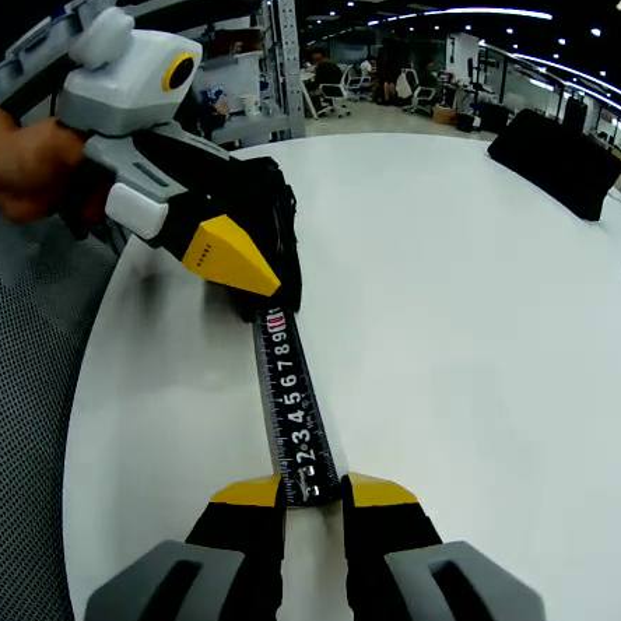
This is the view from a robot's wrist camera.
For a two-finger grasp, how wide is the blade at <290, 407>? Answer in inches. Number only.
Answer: 1.0
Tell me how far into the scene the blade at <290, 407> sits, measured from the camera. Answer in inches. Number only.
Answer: 5.3
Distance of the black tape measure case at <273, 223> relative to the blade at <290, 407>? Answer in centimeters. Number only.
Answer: 9.5
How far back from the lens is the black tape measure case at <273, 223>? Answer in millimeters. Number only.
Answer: 150
